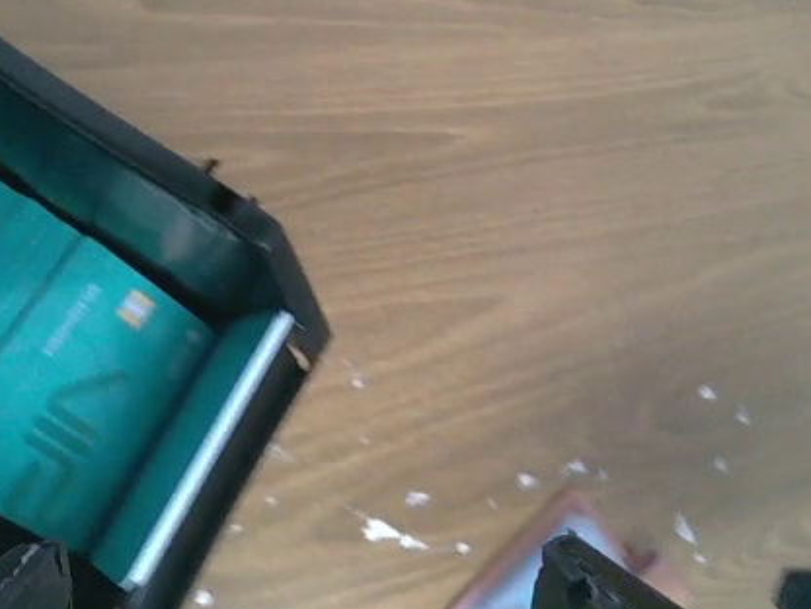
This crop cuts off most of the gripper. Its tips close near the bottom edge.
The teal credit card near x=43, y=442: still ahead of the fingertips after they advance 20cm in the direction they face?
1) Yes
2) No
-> 2
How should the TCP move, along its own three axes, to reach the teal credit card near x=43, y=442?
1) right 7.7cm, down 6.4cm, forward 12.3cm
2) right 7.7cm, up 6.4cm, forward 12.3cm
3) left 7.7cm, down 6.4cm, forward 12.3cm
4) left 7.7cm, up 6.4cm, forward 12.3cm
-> 3
